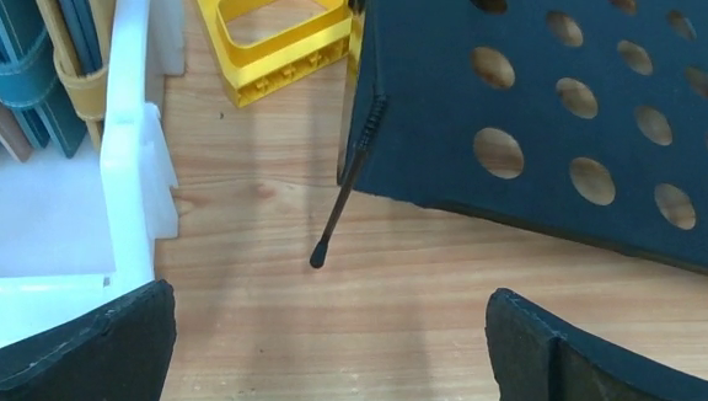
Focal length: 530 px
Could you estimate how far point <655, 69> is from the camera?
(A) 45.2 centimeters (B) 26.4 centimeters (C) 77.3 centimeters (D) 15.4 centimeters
B
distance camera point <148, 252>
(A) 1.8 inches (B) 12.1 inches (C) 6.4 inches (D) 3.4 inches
C
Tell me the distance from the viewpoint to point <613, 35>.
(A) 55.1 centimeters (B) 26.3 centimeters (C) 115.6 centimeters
B
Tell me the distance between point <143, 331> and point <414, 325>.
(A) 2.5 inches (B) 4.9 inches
B
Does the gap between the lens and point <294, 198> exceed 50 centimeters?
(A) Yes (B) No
B
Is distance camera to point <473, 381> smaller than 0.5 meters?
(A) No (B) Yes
B
